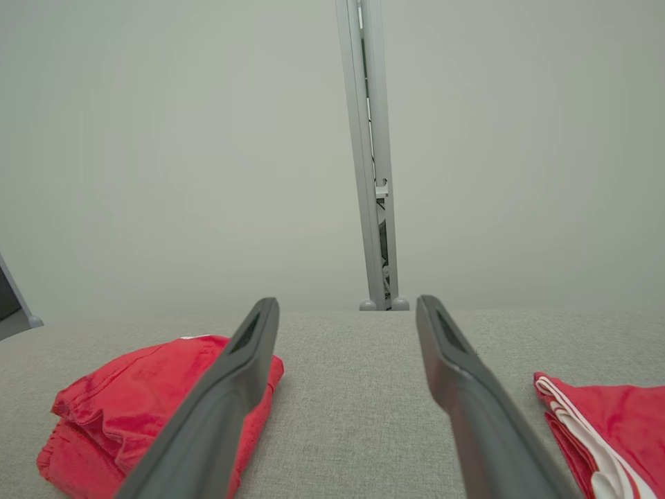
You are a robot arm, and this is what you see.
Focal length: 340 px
[request] Farther one, point (366, 202) or point (6, 373)?
(A) point (6, 373)
(B) point (366, 202)
[reply] B
[request] distance camera point (219, 190)
(A) 2.65 metres
(B) 1.39 metres
(C) 5.06 metres
(D) 0.73 metres
[reply] D
[request] Determine whether point (610, 409) is positioned farther from the camera than point (429, 252).
(A) No
(B) Yes
[reply] A
